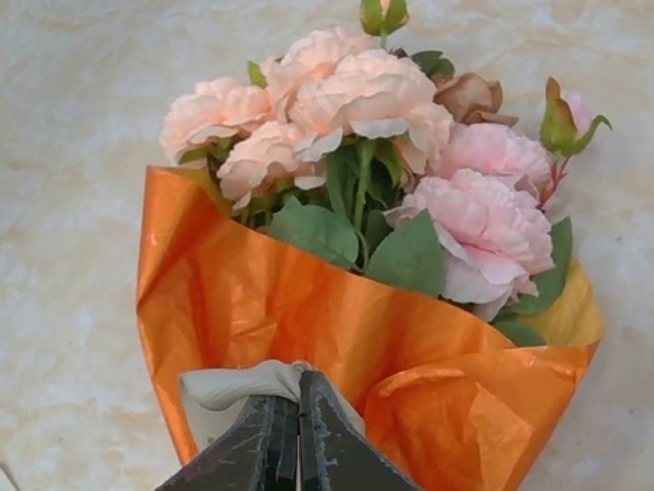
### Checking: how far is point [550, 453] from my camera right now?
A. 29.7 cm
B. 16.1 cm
A

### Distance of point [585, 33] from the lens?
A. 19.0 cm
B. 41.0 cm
B

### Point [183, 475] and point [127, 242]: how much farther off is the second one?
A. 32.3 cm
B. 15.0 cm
A

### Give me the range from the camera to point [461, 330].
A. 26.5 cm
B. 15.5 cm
A

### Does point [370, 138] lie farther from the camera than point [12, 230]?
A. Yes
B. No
B

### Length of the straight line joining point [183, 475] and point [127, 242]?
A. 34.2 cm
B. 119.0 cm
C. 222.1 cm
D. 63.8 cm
A

